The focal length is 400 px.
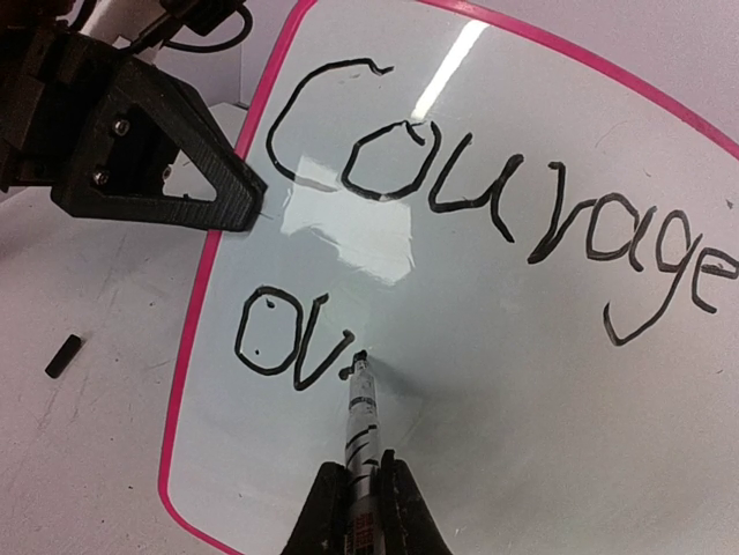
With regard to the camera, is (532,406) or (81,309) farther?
(81,309)

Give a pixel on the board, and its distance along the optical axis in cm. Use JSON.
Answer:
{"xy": [520, 380], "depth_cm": 13.8}

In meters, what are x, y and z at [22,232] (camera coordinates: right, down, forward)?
(-0.415, -0.055, 0.364)

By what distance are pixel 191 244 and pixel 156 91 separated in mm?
294

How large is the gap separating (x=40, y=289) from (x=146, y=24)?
1.040 feet

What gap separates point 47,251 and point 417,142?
0.433 meters

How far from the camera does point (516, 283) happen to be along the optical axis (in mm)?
134

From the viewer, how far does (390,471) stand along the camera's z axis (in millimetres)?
81

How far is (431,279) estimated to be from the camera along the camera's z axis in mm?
139

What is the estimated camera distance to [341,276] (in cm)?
14.5

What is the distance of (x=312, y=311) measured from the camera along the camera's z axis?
149 mm

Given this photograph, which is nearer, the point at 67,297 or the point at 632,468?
the point at 632,468

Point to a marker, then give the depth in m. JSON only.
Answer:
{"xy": [363, 415], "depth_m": 0.111}

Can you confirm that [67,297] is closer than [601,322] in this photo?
No

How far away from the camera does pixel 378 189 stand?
13.8cm

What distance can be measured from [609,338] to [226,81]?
78.2 centimetres

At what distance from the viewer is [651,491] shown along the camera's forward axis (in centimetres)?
13.1

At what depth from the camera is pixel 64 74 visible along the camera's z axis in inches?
4.03

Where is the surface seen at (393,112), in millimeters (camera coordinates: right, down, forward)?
(12, -59, 133)
